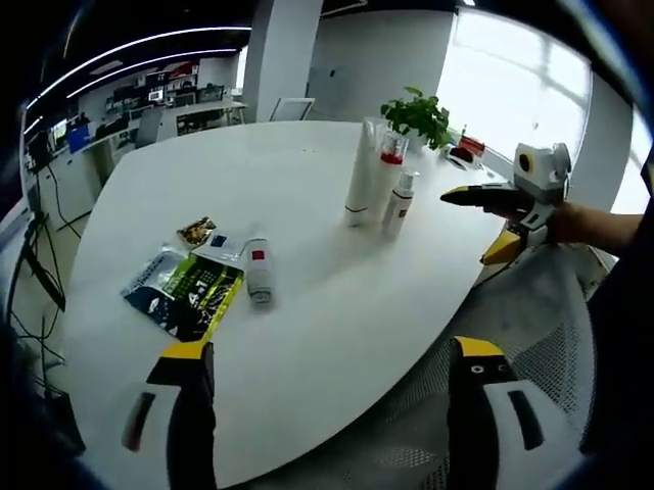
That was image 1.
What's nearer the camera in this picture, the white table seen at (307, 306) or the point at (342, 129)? white table seen at (307, 306)
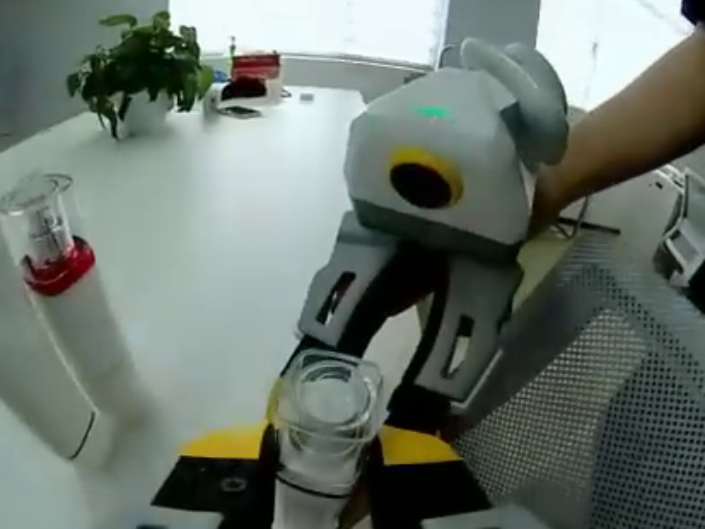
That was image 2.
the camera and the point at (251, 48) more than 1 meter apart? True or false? true
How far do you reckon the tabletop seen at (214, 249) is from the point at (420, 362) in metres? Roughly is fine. 0.31
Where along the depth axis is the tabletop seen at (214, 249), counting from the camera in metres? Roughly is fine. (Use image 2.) 0.39
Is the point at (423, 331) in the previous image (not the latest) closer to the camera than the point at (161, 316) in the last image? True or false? true
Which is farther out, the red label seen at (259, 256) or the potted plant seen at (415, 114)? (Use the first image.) potted plant
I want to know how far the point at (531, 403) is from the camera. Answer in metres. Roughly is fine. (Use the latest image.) 0.21
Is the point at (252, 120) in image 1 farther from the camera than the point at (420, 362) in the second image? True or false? true
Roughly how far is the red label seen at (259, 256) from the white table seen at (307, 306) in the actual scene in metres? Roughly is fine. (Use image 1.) 0.08
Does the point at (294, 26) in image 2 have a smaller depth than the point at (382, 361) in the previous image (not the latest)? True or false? false
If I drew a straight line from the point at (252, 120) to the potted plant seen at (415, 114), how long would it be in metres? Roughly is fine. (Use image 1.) 2.42
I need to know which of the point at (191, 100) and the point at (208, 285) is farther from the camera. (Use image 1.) point at (191, 100)
